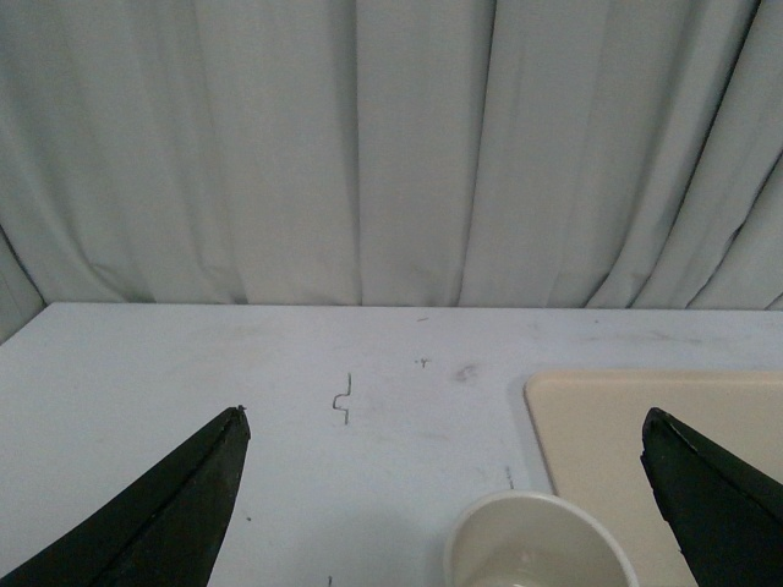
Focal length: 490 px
**In the gripper's own frame, what is the left/right and up/down move toward the cream-white round mug?
[A] right by 0.070m and up by 0.210m [B] left by 0.070m and up by 0.210m [C] left by 0.070m and down by 0.210m [D] right by 0.070m and down by 0.210m**
D

**I need the approach-axis distance from the fingertips to the cream-white round mug.
[A] 0.051m [B] 0.110m**
B

